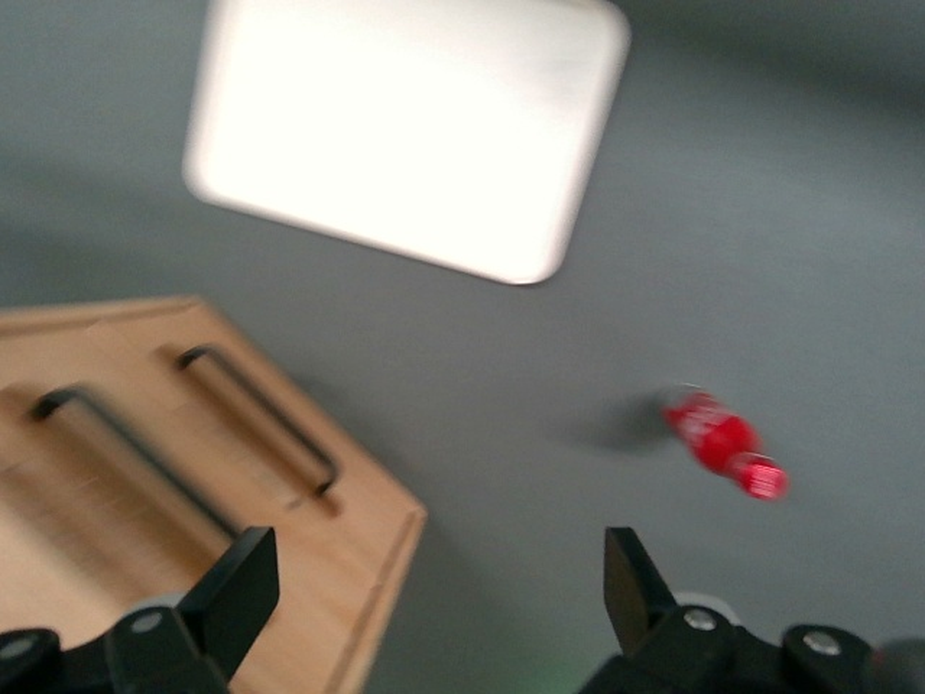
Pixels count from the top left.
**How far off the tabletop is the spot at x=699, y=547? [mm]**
Roughly 0 mm

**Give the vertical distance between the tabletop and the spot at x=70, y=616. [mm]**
Roughly 346 mm

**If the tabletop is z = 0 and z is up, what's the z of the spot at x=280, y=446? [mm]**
Roughly 121 mm

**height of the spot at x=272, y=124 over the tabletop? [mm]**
Roughly 0 mm

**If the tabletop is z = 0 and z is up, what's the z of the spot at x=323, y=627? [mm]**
Roughly 243 mm

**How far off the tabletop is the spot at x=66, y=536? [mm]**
Roughly 318 mm

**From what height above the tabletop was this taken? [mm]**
Roughly 567 mm

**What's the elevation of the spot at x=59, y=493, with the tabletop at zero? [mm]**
Roughly 301 mm

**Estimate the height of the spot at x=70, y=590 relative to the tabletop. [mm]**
Roughly 337 mm

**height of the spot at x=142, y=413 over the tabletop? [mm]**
Roughly 206 mm

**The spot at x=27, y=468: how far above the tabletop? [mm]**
Roughly 302 mm

